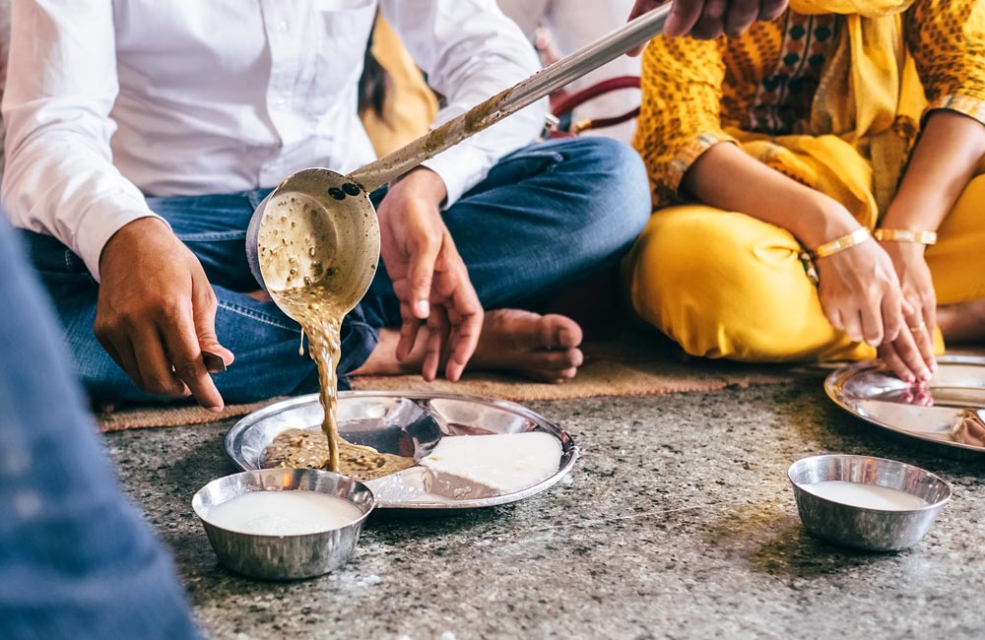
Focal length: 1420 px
- Which is further into the scene, the small steel bowl at 284,547 or the steel thali plate at 403,438?
- The steel thali plate
- how far between the long metal ladle at 344,210 and the small steel bowl at 284,547
- 309 millimetres
- How far from the camera would you say the long metal ladle at 344,210 is?
- 1186 millimetres
- Could you estimate how far pixel 618,496 is from the camera?
- 1199 millimetres
- Tell me how far into the scene pixel 12,423 sits, measured from the camera.
- 643 millimetres
- Report the point-to-point distance between the steel thali plate at 403,438 and pixel 12,423.
- 649 millimetres
- Is pixel 263,110 more distant from the camera than 900 millimetres?
- Yes
